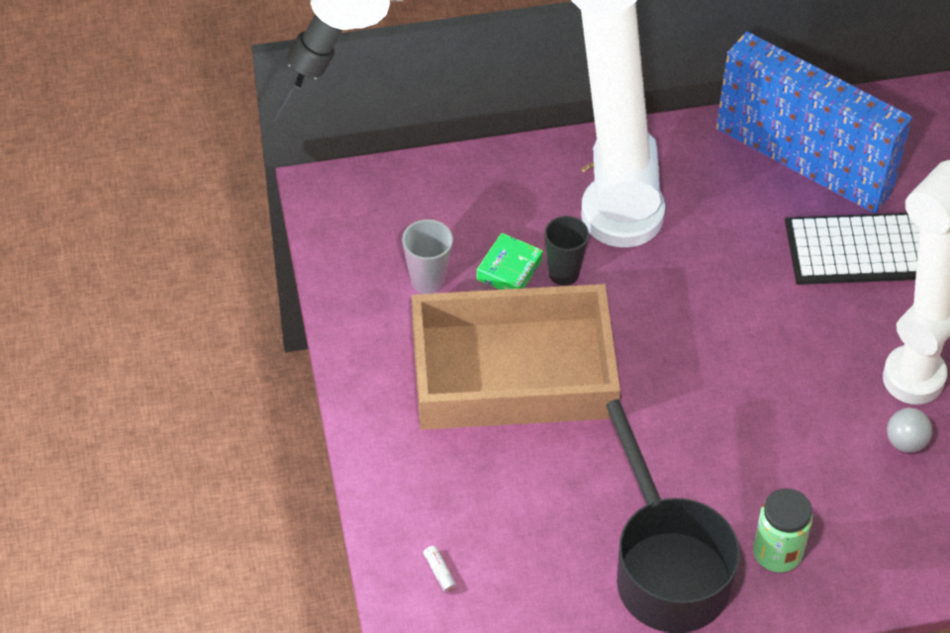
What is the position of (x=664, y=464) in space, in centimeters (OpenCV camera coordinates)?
(28.4, 22.2, 324.0)

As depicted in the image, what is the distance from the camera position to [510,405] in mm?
3236

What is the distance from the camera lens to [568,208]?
11.579ft

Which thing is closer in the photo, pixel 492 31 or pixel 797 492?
pixel 797 492

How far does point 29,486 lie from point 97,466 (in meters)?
0.130

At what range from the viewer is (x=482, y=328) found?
3.381 meters

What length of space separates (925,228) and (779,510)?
0.445 metres

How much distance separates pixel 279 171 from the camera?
3.569 metres

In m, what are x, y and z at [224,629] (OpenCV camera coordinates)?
(-0.447, 0.558, 3.847)

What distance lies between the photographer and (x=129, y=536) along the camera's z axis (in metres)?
3.957

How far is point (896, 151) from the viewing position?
3430mm

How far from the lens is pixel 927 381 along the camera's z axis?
129.60 inches

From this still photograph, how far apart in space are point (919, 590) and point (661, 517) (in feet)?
1.268

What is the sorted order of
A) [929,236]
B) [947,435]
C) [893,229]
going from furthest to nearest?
[893,229] → [947,435] → [929,236]

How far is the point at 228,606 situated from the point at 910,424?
132.6cm

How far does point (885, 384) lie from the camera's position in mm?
3323

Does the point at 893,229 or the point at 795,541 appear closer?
the point at 795,541
